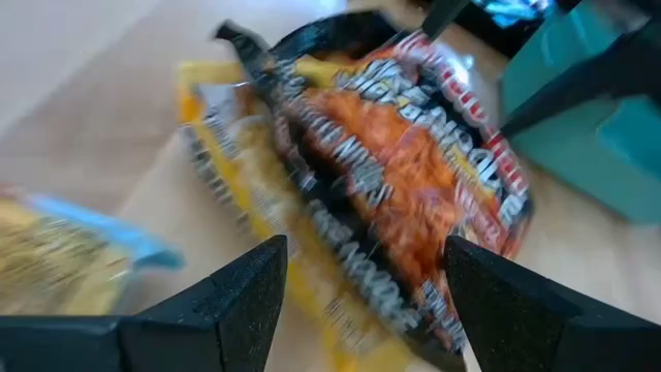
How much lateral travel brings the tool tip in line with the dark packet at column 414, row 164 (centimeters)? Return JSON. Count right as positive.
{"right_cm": 2}
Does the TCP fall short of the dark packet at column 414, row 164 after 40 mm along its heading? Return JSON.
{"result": false}
